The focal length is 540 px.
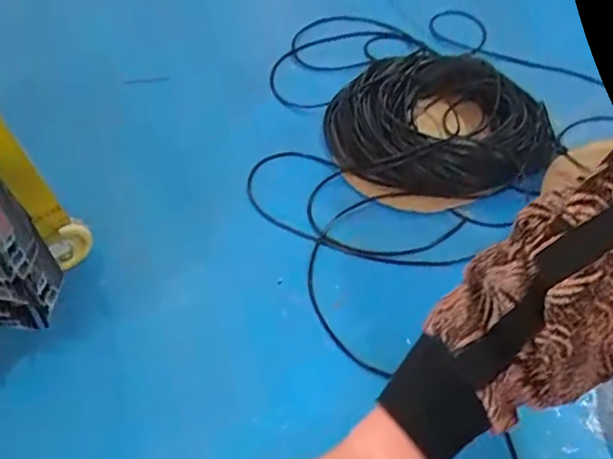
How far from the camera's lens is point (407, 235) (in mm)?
1360

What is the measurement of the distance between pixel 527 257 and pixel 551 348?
0.063 metres

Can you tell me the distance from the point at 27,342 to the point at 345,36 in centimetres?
130.0

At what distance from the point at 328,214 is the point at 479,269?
966mm

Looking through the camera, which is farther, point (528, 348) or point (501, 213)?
point (501, 213)

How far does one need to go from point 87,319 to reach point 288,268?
477 millimetres

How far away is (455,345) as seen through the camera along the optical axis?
0.361 meters

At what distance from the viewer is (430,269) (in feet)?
4.411

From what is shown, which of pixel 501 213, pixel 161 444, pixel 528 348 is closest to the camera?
pixel 528 348

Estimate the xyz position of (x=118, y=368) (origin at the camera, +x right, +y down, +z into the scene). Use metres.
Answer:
(-0.430, 0.318, 1.247)

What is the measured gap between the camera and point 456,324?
375 millimetres

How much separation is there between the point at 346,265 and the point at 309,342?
20.8 cm

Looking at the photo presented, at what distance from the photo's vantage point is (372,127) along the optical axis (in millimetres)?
1512

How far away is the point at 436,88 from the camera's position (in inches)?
63.11

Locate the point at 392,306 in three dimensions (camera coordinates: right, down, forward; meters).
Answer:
(0.209, 0.188, 1.327)

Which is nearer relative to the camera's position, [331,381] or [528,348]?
[528,348]

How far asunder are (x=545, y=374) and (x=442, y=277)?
979 millimetres

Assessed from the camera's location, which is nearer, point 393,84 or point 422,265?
point 422,265

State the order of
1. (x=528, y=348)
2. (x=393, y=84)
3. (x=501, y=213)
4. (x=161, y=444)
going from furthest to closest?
(x=393, y=84), (x=501, y=213), (x=161, y=444), (x=528, y=348)

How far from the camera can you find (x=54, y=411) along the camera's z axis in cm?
120.1

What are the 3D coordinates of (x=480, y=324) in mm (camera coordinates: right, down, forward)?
(118, 65, 371)

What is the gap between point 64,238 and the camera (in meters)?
1.178

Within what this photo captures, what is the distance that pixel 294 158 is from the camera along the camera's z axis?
1.503 meters
